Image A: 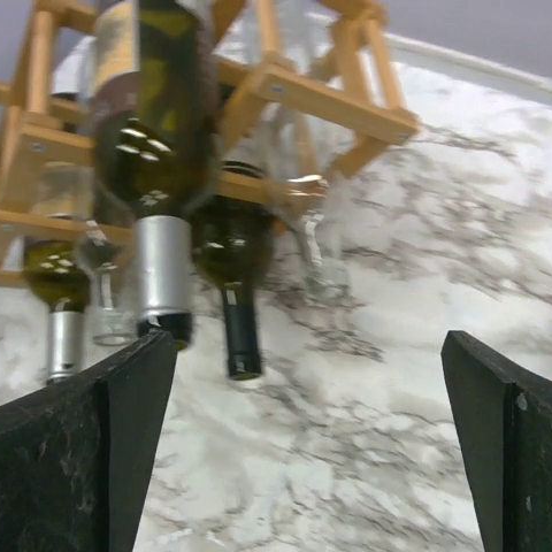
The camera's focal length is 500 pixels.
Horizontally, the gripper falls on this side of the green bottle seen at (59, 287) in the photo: right
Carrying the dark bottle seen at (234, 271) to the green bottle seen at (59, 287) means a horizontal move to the left in the frame.
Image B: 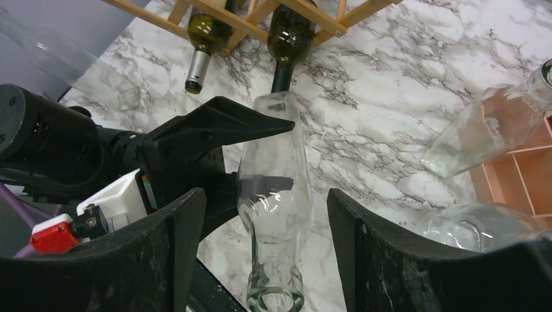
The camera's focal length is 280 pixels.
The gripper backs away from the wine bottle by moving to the left.
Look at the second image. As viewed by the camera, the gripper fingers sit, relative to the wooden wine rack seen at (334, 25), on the left.
